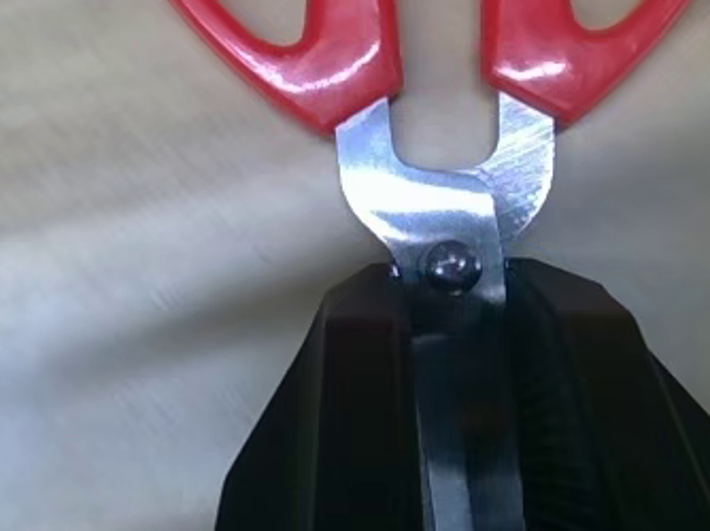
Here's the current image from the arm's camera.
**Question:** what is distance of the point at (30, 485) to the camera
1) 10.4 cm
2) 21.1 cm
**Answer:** 1

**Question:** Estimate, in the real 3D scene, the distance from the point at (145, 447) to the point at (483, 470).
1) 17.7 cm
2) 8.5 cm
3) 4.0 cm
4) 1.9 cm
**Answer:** 3

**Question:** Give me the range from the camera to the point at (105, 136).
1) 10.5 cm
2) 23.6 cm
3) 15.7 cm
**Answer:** 1

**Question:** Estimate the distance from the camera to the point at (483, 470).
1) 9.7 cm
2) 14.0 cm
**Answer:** 1

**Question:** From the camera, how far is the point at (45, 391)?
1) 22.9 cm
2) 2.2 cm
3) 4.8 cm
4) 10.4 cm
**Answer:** 4

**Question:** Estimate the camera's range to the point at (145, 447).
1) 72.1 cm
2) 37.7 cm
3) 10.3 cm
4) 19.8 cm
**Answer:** 3

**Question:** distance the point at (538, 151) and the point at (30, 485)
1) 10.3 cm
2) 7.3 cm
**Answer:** 2

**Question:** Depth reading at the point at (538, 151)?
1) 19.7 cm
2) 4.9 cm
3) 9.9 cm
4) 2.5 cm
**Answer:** 3

